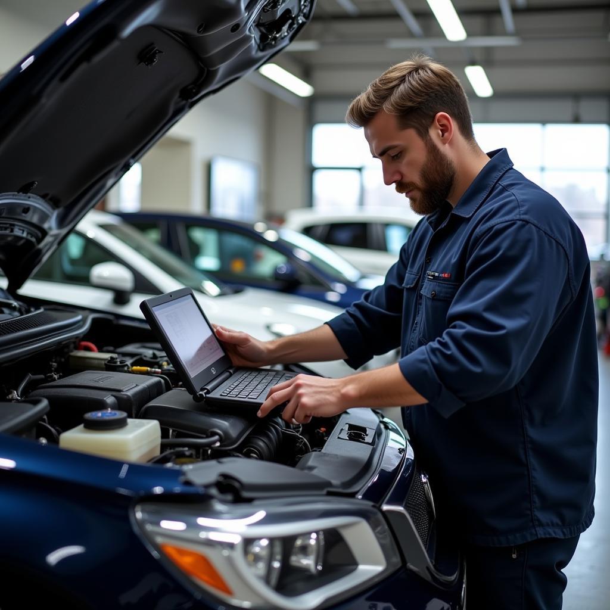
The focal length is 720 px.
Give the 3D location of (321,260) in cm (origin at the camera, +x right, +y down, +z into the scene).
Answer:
(13, -35, 572)

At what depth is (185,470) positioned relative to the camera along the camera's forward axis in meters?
1.30

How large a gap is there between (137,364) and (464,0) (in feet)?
36.2

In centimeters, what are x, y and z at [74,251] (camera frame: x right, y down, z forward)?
(-141, -33, 442)

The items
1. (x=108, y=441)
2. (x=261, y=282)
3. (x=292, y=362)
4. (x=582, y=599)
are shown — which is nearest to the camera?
(x=108, y=441)

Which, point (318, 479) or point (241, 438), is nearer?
point (318, 479)

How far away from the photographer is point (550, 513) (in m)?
1.69

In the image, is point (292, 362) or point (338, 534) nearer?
point (338, 534)

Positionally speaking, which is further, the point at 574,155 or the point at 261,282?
the point at 574,155

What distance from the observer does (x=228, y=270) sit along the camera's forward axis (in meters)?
5.77

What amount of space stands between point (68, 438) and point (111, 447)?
92 millimetres

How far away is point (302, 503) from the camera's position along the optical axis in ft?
4.34

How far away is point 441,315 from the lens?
179 centimetres

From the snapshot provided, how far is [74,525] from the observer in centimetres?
123

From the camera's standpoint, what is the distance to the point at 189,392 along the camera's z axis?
6.01 feet

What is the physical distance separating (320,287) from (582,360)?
3649mm

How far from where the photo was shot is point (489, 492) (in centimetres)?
170

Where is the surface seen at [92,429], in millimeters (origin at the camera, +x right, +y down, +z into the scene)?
(-443, 260, 1500)

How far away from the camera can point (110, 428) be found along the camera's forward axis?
1.50m

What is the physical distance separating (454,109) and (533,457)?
33.6 inches

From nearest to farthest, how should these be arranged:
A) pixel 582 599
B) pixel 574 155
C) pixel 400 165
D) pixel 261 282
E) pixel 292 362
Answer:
1. pixel 400 165
2. pixel 292 362
3. pixel 582 599
4. pixel 261 282
5. pixel 574 155

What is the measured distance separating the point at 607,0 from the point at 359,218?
666 cm

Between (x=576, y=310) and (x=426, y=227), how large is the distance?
0.52 m
